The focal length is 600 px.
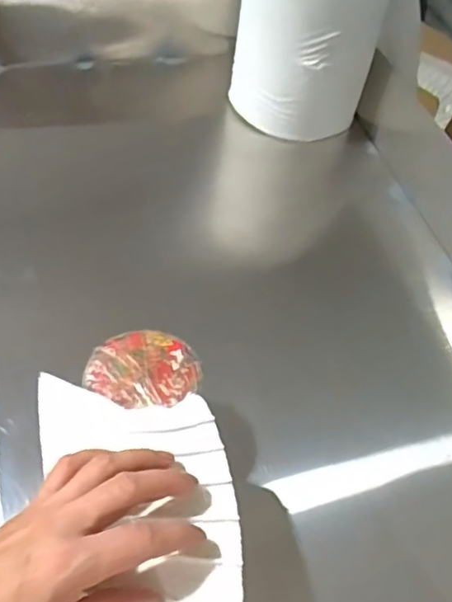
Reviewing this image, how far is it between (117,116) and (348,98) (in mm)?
359

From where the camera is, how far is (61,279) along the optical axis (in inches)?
65.13

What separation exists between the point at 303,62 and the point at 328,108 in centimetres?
9.2

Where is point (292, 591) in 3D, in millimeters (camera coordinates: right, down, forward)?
(52, 225, 464)

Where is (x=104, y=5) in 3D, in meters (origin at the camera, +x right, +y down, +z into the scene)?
(-0.163, -0.397, 0.802)

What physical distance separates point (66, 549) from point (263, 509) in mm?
230

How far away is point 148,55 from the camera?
869 mm

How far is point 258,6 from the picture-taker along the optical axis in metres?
0.716

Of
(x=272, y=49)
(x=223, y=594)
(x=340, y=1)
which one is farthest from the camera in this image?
(x=272, y=49)

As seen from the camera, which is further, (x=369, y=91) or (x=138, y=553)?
(x=369, y=91)

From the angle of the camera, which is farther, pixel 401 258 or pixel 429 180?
pixel 401 258

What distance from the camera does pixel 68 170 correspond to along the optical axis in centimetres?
176.8

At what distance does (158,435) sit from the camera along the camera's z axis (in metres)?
0.385

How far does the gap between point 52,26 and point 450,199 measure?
1.826ft

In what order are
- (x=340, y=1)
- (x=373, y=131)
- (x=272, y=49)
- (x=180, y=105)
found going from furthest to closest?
(x=180, y=105), (x=373, y=131), (x=272, y=49), (x=340, y=1)

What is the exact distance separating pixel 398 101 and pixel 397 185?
110mm

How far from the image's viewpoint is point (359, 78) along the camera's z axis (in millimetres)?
775

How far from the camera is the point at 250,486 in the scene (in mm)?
490

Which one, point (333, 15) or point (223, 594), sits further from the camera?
point (333, 15)

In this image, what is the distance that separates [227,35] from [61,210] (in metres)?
1.049

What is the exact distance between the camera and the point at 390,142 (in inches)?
31.65

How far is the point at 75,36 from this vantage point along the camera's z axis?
810 millimetres

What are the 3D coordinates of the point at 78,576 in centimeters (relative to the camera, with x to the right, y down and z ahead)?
(-7.1, 13.3, 28.8)
